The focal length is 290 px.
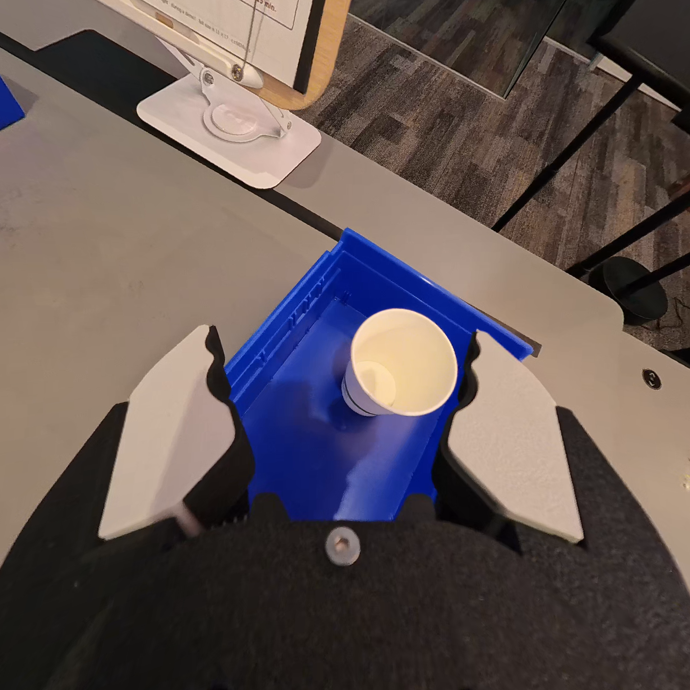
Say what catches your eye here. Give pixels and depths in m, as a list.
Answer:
- grey table [112, 261]: 0.326 m
- white stand [231, 123]: 0.418 m

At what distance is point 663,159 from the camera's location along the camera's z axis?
217.8cm

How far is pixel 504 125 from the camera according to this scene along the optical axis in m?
1.918

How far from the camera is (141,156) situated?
1.254 feet

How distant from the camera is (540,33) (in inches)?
101.51

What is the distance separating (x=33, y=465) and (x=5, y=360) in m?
0.105

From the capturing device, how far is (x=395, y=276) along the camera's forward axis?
29.1cm

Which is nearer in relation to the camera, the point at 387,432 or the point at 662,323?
the point at 387,432

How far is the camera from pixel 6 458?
0.247 metres

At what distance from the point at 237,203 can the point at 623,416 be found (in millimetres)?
637

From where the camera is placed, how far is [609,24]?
1.799 feet

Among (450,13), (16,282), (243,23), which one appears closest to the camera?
(243,23)

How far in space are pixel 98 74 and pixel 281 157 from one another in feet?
0.934

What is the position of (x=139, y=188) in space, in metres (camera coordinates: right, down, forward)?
(-0.259, -0.197, 0.365)

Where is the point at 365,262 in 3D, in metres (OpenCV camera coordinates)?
(0.021, -0.084, 0.296)

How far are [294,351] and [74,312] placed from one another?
0.227m

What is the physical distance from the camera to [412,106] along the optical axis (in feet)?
5.882

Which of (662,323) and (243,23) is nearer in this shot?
(243,23)
